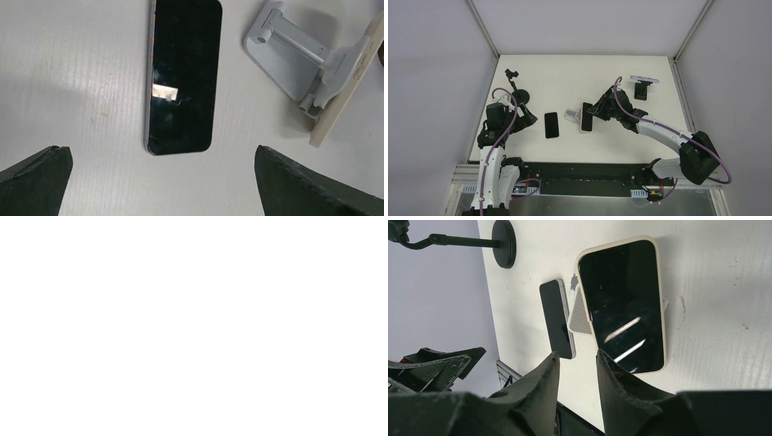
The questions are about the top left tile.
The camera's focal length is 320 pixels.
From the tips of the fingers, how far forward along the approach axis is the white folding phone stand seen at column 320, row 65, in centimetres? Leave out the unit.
18.0

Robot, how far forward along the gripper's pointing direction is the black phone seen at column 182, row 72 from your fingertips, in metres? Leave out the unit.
0.134

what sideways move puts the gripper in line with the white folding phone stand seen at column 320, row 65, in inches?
right by 6.7

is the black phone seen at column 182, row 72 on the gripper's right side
Yes.

